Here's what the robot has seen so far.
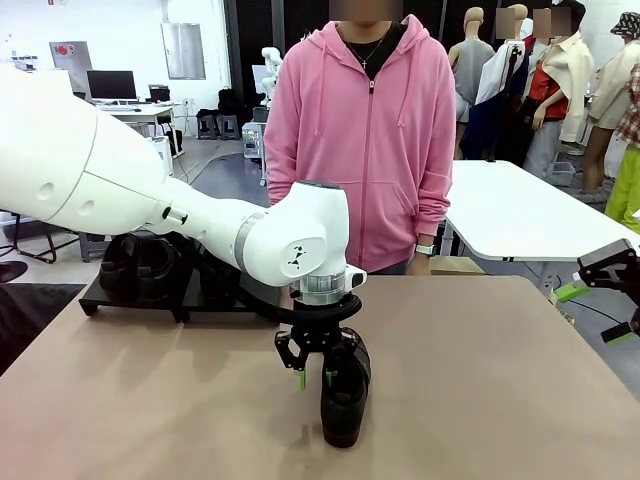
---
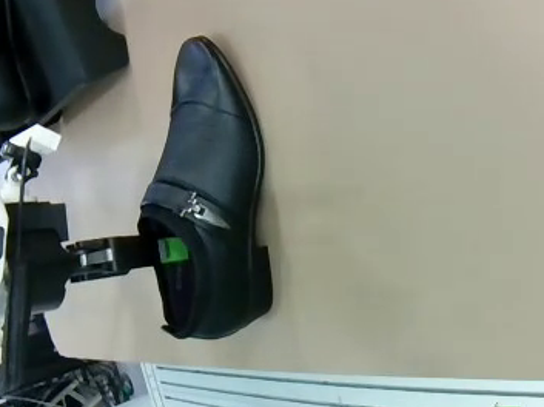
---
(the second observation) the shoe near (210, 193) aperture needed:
10.5 centimeters.
